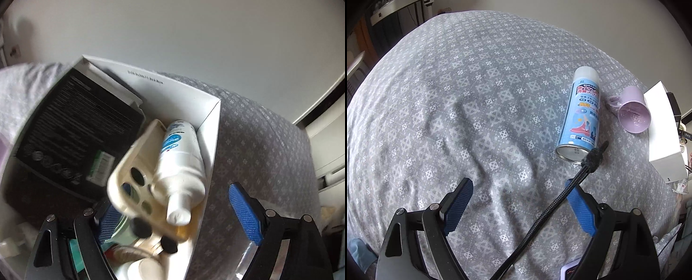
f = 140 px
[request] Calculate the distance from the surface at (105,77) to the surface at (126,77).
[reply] 3.0cm
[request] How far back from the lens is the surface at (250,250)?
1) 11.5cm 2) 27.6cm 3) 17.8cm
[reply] 3
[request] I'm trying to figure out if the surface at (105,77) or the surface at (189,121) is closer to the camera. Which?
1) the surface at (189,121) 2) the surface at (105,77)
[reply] 2
